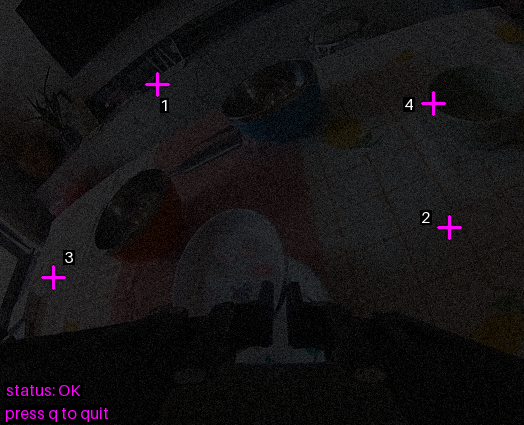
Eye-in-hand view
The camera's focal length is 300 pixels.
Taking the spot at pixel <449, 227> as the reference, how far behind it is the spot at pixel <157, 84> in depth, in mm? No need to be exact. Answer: The spot at pixel <157, 84> sits 1275 mm further back.
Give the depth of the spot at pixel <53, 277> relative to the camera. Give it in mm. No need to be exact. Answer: Somewhere near 538 mm.
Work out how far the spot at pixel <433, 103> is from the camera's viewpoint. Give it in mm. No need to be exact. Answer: The spot at pixel <433, 103> sits about 228 mm away.
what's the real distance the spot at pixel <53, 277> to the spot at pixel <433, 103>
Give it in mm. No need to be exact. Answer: Around 720 mm, point to point.
